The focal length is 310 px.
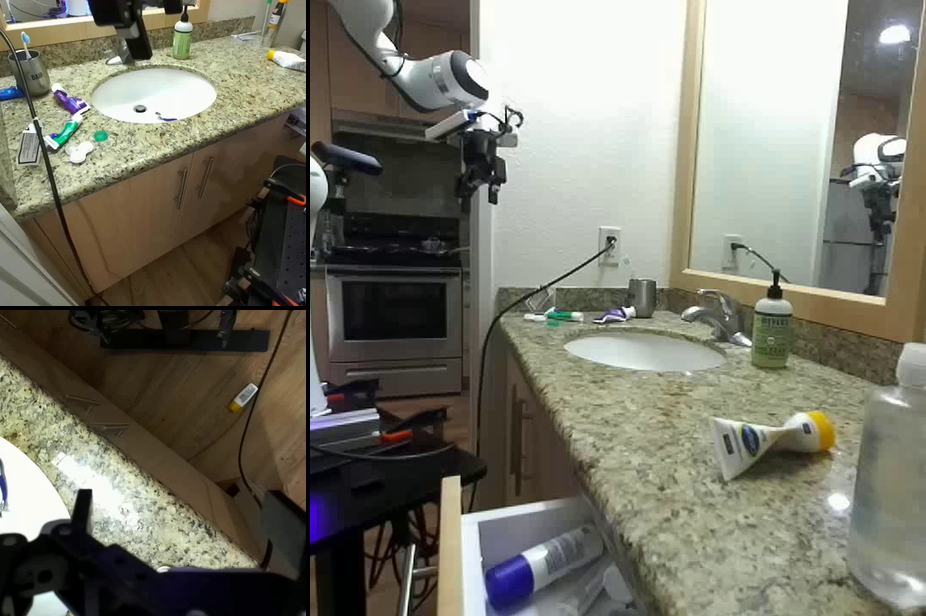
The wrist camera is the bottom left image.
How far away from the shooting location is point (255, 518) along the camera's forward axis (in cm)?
92.0

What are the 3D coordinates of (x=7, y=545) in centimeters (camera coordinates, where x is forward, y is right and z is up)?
(9.9, -4.8, -2.8)

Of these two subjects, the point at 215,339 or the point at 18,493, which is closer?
the point at 18,493

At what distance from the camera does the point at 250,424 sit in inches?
51.51

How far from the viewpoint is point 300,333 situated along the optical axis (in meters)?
1.228

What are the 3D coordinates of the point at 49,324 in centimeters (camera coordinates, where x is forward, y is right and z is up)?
(135.4, -46.3, 61.8)

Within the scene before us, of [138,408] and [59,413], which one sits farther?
[138,408]

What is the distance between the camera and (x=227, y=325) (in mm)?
560

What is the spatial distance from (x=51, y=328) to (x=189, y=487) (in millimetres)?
1110

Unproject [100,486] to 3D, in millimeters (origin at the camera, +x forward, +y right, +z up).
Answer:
(455, -78, -35)

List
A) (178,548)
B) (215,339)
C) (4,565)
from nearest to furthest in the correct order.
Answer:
(4,565) < (178,548) < (215,339)

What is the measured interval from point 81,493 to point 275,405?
1.273 m

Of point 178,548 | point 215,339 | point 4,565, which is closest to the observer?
point 4,565

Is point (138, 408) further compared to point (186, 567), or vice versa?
point (138, 408)

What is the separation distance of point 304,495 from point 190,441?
0.500m

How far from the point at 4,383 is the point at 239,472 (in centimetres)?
106.7

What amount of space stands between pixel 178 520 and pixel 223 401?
0.961 meters

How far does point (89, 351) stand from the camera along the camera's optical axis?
4.425 feet

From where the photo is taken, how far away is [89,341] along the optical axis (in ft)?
4.411

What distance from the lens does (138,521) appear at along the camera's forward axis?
45.3 centimetres

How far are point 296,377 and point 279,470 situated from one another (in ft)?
1.203

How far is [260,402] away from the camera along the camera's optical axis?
1.291 meters

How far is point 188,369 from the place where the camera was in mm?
1311
